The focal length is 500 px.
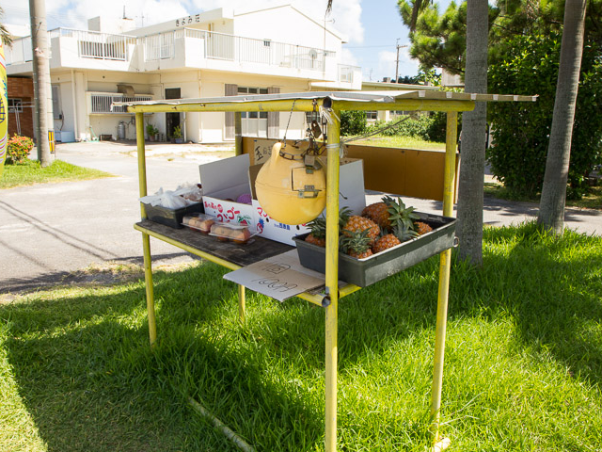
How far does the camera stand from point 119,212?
311 inches

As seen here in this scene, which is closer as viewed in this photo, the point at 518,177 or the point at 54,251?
the point at 54,251

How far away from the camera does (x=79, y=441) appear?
8.03 feet

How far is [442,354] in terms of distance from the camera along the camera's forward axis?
242 centimetres

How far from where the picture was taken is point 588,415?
248 centimetres

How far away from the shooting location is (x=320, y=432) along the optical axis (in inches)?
92.3

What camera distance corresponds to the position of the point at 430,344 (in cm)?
310

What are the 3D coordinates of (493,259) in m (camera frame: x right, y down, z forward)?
(1.73, 0.30, 4.47)

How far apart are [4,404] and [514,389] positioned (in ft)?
9.00

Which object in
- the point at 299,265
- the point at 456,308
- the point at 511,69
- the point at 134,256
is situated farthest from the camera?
the point at 511,69

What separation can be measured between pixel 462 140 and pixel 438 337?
2236 millimetres

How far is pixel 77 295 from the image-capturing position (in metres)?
4.26

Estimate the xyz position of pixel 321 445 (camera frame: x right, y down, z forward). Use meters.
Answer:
(0.09, 1.01, 2.28)

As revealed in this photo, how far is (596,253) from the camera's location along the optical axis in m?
4.81

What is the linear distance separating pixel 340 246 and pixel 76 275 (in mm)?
3908

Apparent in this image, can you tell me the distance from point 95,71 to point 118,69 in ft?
3.40

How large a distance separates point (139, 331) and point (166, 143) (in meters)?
18.3

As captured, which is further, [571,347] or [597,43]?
[597,43]

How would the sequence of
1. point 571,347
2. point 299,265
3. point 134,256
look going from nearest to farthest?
point 299,265 → point 571,347 → point 134,256

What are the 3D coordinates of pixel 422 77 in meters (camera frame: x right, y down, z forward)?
(5.18, -6.30, 21.15)

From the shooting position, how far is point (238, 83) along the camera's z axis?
21620 mm

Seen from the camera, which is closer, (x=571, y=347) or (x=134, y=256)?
(x=571, y=347)

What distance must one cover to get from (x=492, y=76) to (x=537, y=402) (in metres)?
7.11
